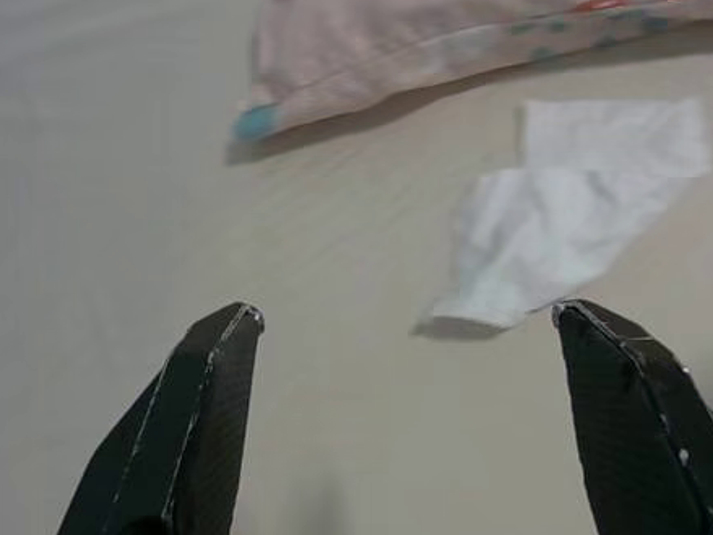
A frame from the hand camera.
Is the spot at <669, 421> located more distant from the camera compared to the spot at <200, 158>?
No.
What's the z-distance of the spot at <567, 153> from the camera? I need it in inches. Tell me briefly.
Looks like 14.1 inches.
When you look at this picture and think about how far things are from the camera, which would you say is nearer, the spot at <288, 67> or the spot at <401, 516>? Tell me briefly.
Looks like the spot at <401, 516>.
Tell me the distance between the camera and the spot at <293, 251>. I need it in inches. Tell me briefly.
It's 15.7 inches away.
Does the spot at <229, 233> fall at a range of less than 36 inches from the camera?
Yes.
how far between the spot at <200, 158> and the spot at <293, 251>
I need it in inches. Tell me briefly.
That's roughly 4.4 inches.
